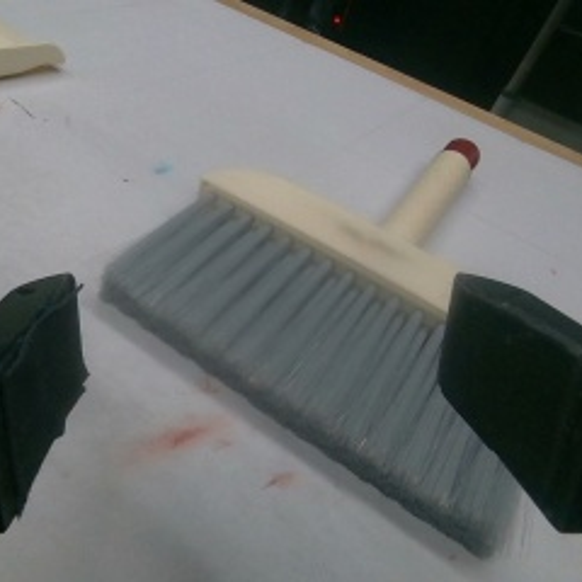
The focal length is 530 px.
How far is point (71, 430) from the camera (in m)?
0.154
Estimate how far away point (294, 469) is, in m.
0.160
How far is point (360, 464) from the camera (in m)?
0.159
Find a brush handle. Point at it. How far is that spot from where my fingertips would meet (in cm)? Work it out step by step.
Where the fingertips would meet: pixel (261, 321), depth ≈ 11.2 cm
Brush handle: pixel (425, 202), depth ≈ 26.1 cm
Forward = object depth − fingertip depth = 26.1 − 11.2 = 14.9 cm
Right of the fingertips ≈ 9.3 cm
Down from the fingertips ≈ -5.0 cm
Distance = √(forward² + right² + down²) = √(14.9² + 9.3² + (-5.0)²) = 18.3 cm
